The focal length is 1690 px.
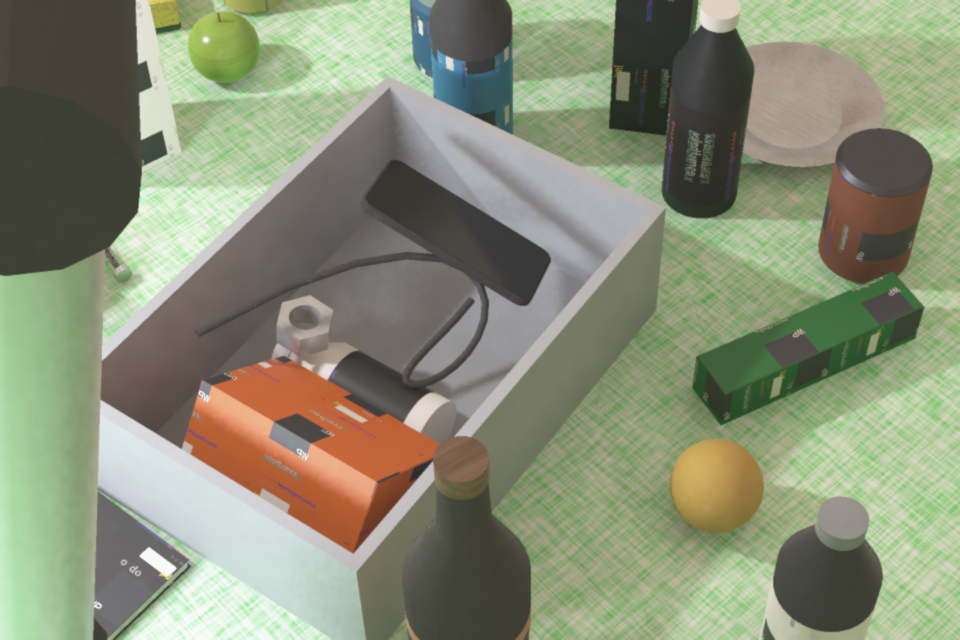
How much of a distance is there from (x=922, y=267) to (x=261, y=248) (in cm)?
53.5

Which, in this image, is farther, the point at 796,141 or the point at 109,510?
the point at 796,141

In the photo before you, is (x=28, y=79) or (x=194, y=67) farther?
(x=194, y=67)

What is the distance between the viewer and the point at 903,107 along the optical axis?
1499 mm

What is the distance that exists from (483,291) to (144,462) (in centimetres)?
28.2

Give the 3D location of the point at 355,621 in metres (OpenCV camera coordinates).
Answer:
(-0.083, 0.200, 1.125)

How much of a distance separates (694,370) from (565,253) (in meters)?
0.151

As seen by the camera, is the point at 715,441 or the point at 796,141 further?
the point at 796,141

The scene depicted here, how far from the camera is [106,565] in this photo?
3.943 ft

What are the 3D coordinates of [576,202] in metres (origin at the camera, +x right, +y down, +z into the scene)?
(0.075, -0.091, 1.308)

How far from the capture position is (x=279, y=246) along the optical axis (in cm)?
131.7

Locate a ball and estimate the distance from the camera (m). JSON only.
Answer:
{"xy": [716, 485], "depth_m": 1.175}

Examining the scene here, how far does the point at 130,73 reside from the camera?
1.985 ft

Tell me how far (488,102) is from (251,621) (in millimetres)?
479

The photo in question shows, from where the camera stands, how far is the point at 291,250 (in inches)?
52.57

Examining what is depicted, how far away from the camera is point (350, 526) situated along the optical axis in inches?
44.68

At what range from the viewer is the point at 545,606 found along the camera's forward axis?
1186 mm

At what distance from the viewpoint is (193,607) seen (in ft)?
3.907
